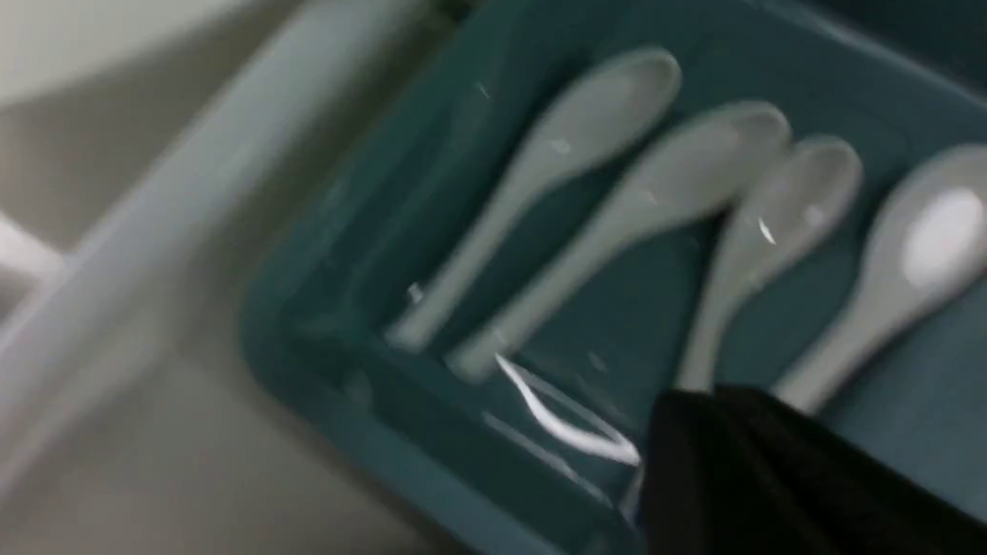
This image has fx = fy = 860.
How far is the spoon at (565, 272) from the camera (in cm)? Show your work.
True size: about 16.9 cm
Edge pixels: (449, 365), (775, 108)
Size in pixels = sqrt((775 - 449)^2 + (365 - 108)^2) = 415 px
Depth = focal length * true size / size in pixels = 860 * 16.9 / 415 = 35.0 cm
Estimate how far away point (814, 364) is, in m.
0.34
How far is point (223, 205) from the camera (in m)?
0.23
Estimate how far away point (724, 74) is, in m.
0.39
